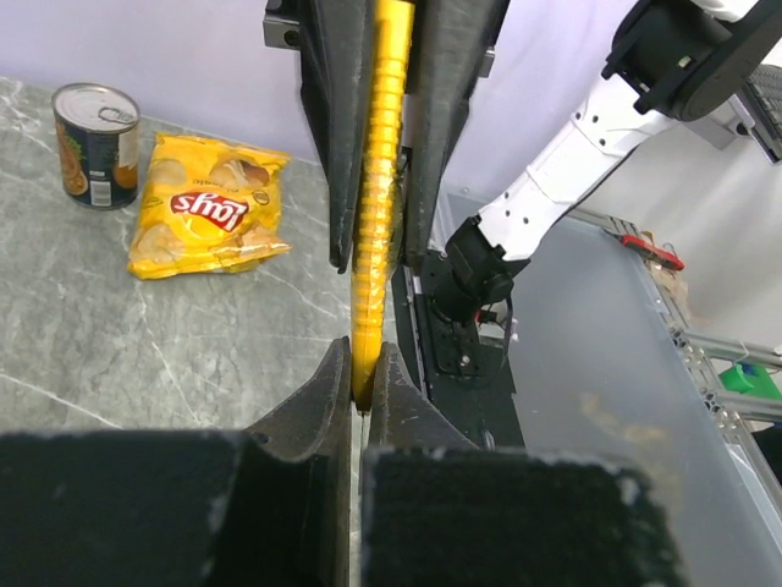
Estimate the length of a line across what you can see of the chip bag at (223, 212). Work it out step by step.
Real span: about 15.7 cm
Edges: (140, 204), (280, 218)
Span in the image = sqrt((280 - 140)^2 + (218 - 204)^2) = 141 px
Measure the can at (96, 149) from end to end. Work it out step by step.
Real span: about 12.5 cm
Edges: (96, 84), (96, 208)
Span in the image = 208 - 84 = 124 px
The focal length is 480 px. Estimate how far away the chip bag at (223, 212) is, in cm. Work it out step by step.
Depth = focal length * real span / span in the image = 480 * 15.7 / 141 = 53.4 cm
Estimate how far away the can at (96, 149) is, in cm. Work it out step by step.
Depth = focal length * real span / span in the image = 480 * 12.5 / 124 = 48.4 cm
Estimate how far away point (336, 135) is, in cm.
11.5
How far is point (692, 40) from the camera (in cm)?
36.1
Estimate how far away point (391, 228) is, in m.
0.127
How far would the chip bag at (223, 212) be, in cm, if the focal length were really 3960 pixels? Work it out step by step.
Depth = focal length * real span / span in the image = 3960 * 15.7 / 141 = 440.9 cm
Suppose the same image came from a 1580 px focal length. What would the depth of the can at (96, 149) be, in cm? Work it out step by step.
Depth = focal length * real span / span in the image = 1580 * 12.5 / 124 = 159.3 cm
